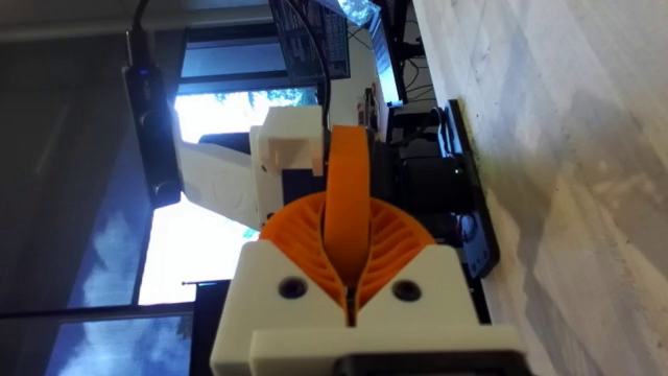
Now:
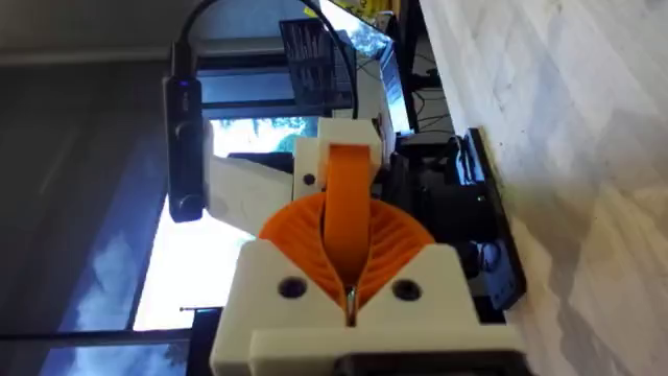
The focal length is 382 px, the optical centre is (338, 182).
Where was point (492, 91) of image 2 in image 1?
[469, 61]
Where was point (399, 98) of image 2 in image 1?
[388, 68]
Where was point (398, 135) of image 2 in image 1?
[389, 105]
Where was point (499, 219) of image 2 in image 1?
[475, 191]
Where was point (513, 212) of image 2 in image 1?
[487, 184]
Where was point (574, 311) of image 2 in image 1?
[539, 279]
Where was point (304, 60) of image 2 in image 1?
[294, 29]
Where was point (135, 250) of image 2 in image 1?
[134, 227]
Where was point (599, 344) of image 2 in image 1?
[559, 310]
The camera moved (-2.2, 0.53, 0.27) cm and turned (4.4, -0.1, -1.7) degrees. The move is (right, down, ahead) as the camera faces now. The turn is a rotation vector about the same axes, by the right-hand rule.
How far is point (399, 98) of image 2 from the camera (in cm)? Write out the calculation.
Same point in image 1: (388, 68)
Lens distortion: small
With the camera's turn undone = (388, 68) rotated by (-4.4, 0.1, 1.7) degrees = (391, 101)
Shift in x = 391 − 399 = -8 px, too small to triangulate
Depth ≈ 110.6 cm
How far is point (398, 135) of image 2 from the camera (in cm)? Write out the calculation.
Same point in image 1: (389, 105)
Lens distortion: small
With the camera's turn undone = (389, 105) rotated by (-4.4, 0.1, 1.7) degrees = (391, 137)
Shift in x = 391 − 398 = -7 px, too small to triangulate
Depth ≈ 120.6 cm
